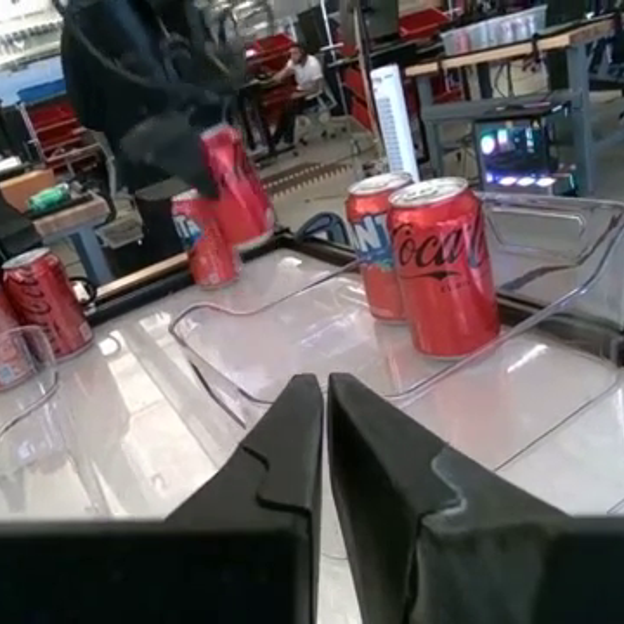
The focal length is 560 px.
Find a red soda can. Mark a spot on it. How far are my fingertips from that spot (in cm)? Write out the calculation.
Where the fingertips would meet: at (325, 404), depth ~ 10.9 cm
Red soda can: at (245, 210), depth ~ 63.3 cm
Forward = object depth - fingertip depth = 63.3 - 10.9 = 52.4 cm
Right of the fingertips ~ -3.9 cm
Down from the fingertips ~ -12.9 cm
Distance = sqrt(forward**2 + right**2 + down**2) = sqrt(52.4**2 + (-3.9)**2 + (-12.9)**2) = 54.1 cm
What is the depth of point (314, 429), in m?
0.080
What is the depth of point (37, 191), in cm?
265.2
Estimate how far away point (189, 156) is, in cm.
55.8
